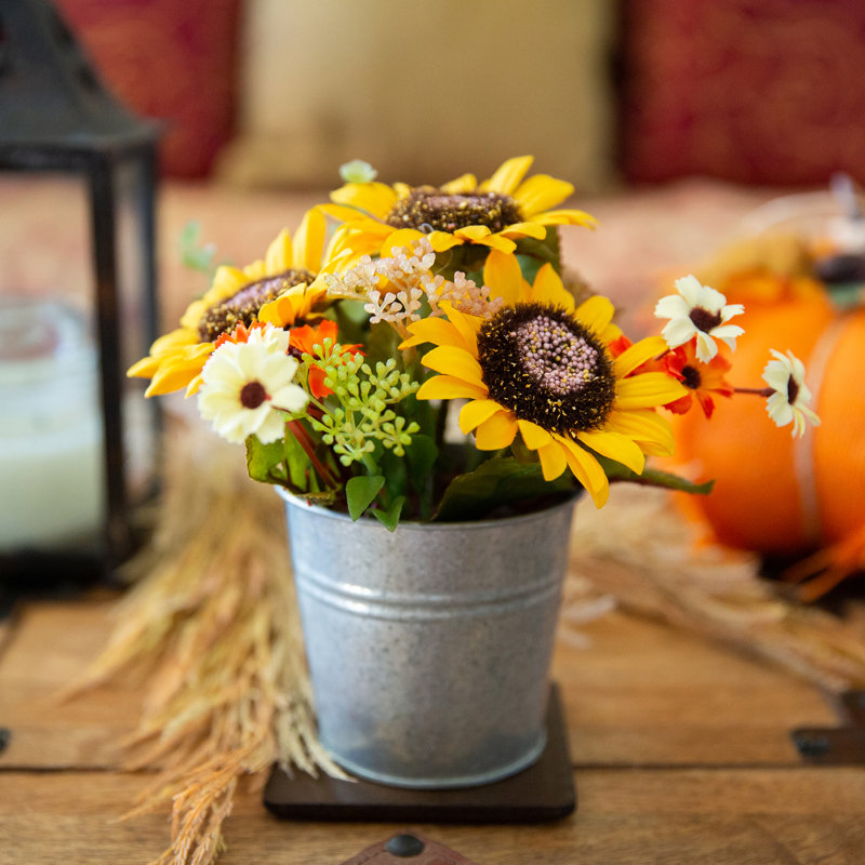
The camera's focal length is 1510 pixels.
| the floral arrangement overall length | 211 mm |
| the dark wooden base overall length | 110 mm |
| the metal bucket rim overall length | 103 mm |
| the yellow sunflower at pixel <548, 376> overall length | 88 mm |
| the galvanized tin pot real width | 101 mm |
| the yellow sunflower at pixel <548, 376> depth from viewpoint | 480 mm |
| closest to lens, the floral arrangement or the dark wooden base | The floral arrangement |
